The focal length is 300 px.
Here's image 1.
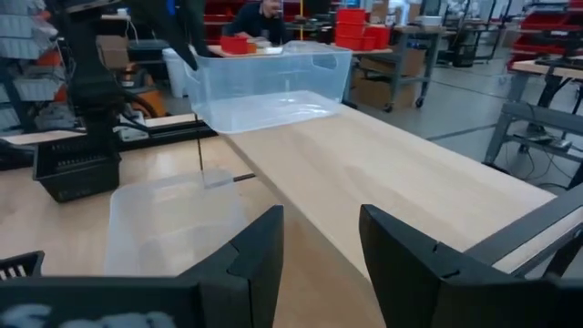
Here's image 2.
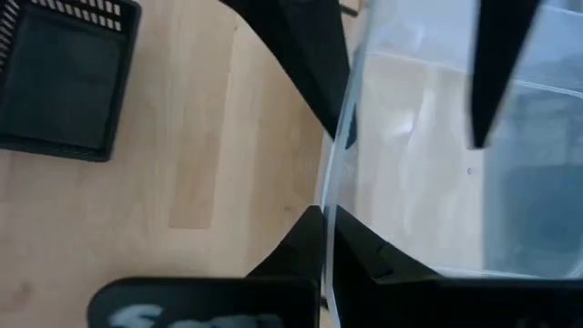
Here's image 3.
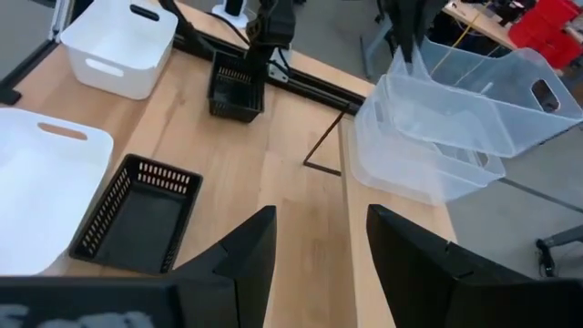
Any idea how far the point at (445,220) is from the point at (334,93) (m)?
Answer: around 0.44 m
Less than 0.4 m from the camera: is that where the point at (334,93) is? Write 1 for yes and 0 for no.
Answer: 0
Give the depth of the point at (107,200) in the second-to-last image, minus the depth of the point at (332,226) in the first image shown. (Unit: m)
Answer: 0.11 m
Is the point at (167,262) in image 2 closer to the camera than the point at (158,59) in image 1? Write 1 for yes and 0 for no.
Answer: 1
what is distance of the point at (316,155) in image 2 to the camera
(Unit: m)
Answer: around 0.43 m
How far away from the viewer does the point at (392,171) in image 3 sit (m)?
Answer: around 0.41 m
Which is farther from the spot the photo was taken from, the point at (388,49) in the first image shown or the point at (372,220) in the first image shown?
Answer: the point at (388,49) in the first image shown
